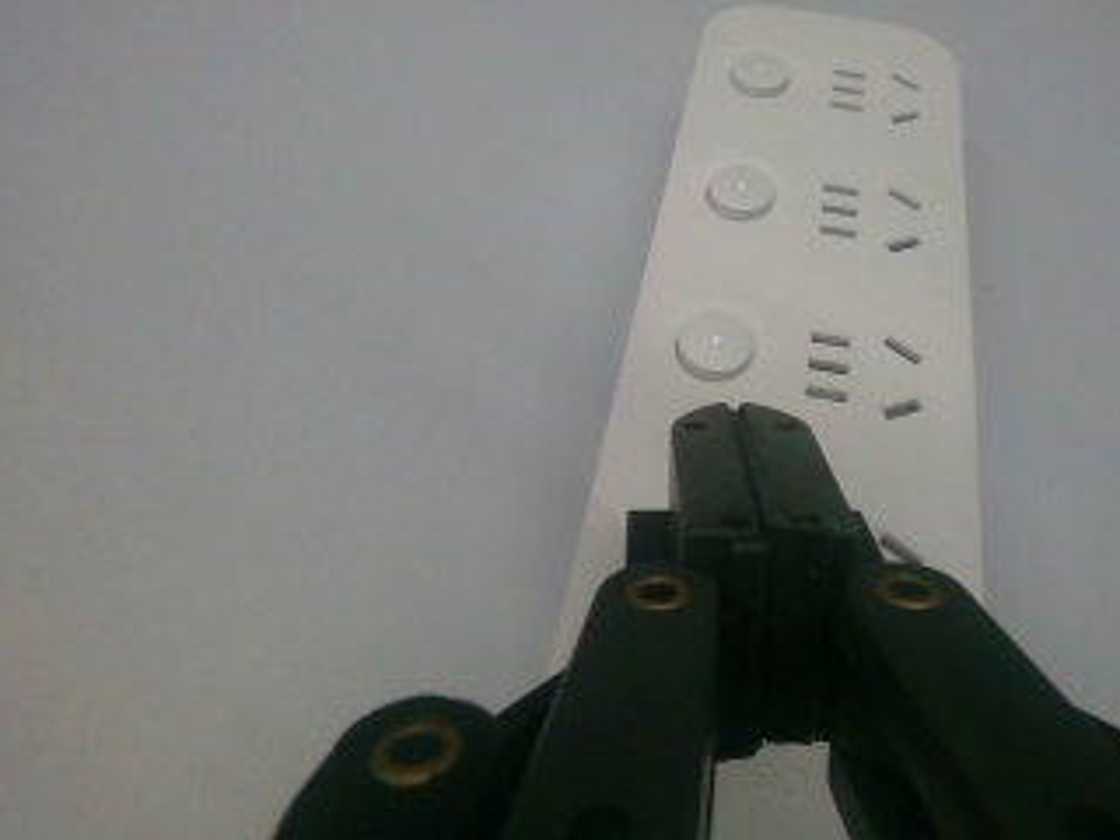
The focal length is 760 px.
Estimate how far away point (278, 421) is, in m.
0.168
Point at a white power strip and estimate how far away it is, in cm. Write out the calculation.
Position in the image: (803, 309)
Edge pixels: (631, 337), (971, 337)
Span in the image = 971 − 631 = 340 px
Physical span ≈ 6.9 cm
Distance = focal length × physical span ÷ span in the image = 760 × 6.9 ÷ 340 = 15.4 cm
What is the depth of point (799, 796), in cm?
8.4
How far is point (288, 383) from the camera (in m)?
0.173
